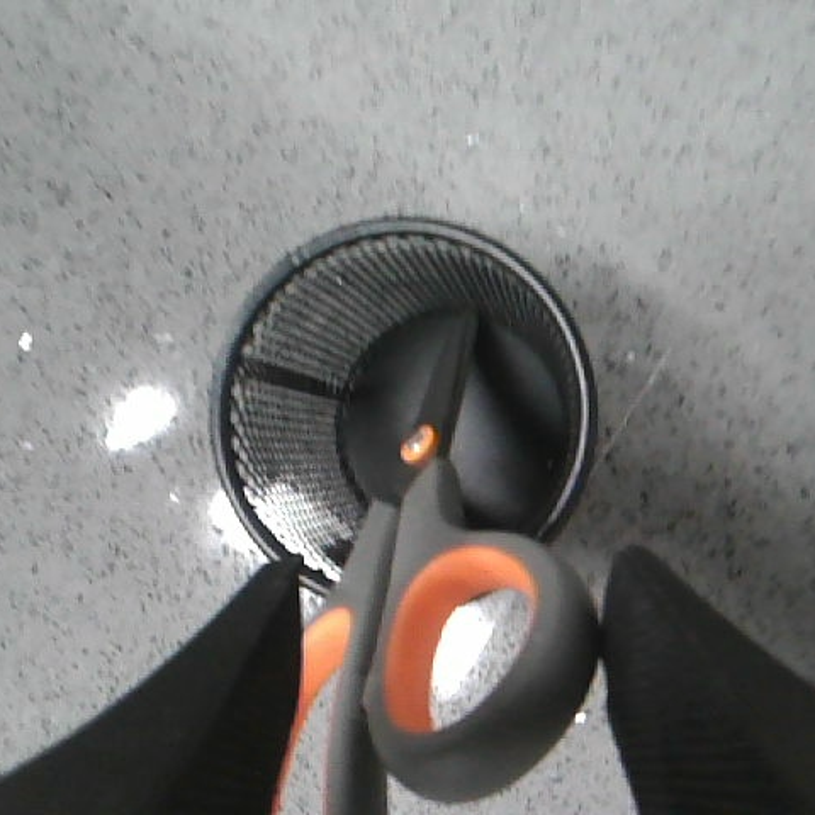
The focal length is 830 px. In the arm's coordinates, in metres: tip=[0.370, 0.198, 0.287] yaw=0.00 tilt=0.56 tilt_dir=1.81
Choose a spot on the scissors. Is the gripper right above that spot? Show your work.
Scissors: at (415, 564)
Spot straight below the gripper: (476, 607)
Error right in the image ≈ -0.012 m
Error up in the image ≈ 0.007 m
Image right, in the arm's axes = (cos(yaw), sin(yaw)) = (cos(0.00), sin(0.00)) = (1.000, 0.000)
Image up, in the arm's axes = (-sin(yaw), cos(yaw)) = (0.000, 1.000)
Move = error right × image right + error up × image up = -0.012 × (1.000, 0.000) + 0.007 × (0.000, 1.000) = (-0.012, 0.007) m
Target = tip + move = (0.370, 0.198) + (-0.012, 0.007) = (0.358, 0.205) m
Distance to move = √((-0.012)² + 0.007²) = 0.014 m
Lined up (within 0.02 m)? 0.014 < 0.02, so yes
